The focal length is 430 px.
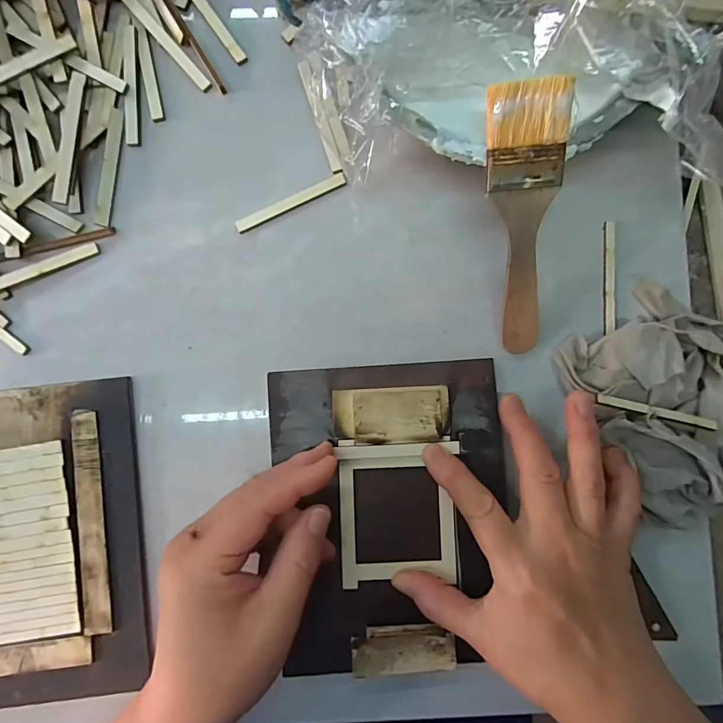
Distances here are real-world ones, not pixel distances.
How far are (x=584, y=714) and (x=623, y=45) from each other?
333 mm

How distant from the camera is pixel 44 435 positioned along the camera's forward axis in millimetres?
285

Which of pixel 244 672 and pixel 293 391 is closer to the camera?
pixel 244 672

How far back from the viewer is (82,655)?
0.271 m

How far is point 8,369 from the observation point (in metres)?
0.291

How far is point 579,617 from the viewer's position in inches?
8.16

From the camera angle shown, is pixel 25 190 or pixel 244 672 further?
pixel 25 190

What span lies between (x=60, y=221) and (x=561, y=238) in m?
0.335

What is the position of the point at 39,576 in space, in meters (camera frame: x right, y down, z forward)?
(-0.199, 0.134, 0.275)

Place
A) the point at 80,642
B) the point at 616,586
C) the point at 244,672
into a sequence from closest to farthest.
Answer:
the point at 244,672 < the point at 616,586 < the point at 80,642

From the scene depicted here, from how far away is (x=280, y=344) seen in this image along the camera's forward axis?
0.285 metres

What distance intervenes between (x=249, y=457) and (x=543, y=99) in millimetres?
262

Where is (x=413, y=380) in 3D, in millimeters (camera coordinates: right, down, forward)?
(34, 13, 277)

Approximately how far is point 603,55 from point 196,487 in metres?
0.338

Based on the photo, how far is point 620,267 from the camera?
11.06 inches

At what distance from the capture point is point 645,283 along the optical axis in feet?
0.919

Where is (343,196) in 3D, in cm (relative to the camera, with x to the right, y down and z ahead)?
(-1.2, -11.1, 29.1)

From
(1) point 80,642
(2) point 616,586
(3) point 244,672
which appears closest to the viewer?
(3) point 244,672

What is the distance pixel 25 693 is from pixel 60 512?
4.38 inches

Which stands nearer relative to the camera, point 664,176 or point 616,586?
point 616,586

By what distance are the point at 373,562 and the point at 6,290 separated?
11.78 inches

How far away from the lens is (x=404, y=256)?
289 mm

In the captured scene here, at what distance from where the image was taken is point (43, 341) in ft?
0.979
